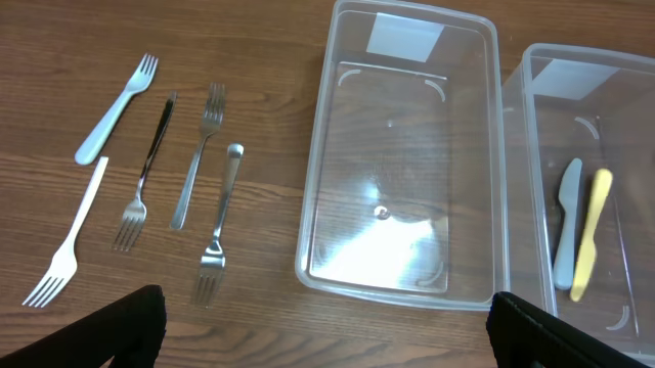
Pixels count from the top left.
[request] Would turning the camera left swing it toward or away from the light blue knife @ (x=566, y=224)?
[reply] away from
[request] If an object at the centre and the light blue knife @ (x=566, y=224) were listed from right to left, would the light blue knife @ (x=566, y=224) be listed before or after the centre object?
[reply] before
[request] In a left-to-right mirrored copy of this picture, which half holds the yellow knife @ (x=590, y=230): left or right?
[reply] left
